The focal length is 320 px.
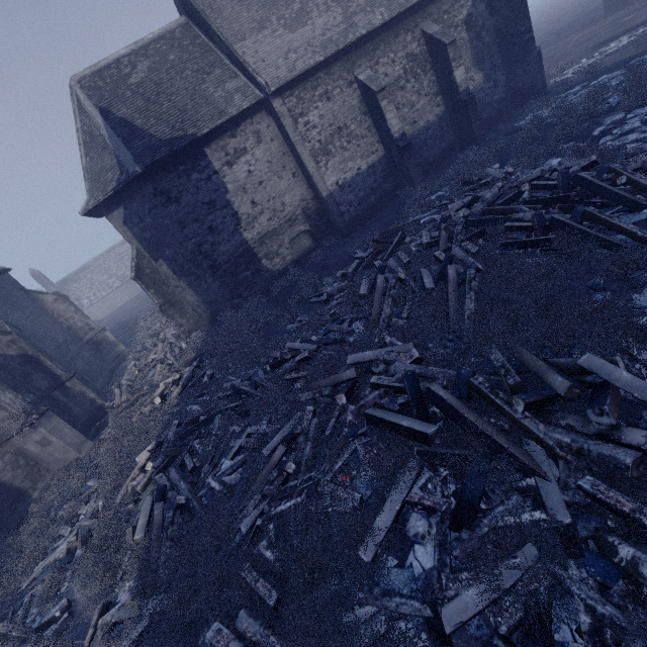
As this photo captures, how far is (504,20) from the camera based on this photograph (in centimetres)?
1648

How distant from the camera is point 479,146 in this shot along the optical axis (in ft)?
55.2

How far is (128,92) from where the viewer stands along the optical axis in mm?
13688

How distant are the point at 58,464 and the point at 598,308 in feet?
51.4

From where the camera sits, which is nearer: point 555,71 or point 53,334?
point 53,334

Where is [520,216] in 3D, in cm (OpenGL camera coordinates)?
(506, 275, -833)

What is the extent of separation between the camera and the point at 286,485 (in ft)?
18.7

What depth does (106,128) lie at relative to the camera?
1313 cm

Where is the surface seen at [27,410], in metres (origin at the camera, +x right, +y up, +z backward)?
(-9.43, -2.79, -10.32)

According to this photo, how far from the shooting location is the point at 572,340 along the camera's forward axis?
4816 mm

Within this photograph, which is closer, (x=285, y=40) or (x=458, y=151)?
(x=285, y=40)

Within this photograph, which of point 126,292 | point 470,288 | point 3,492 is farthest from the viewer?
point 126,292

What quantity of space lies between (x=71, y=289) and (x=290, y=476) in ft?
229

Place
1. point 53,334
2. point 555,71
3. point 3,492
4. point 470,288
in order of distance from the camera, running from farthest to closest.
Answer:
1. point 555,71
2. point 53,334
3. point 3,492
4. point 470,288

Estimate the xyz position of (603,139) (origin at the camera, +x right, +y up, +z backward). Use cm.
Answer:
(867, 572, -1003)

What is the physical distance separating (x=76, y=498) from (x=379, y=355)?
34.2 ft

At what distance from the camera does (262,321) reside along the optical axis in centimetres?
1262

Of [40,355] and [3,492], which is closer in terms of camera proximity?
[3,492]

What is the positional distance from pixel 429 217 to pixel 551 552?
11344 mm

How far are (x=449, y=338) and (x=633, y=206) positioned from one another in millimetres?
4697

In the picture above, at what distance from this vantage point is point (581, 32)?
27266mm

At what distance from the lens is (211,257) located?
48.4ft

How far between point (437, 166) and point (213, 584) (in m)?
19.4
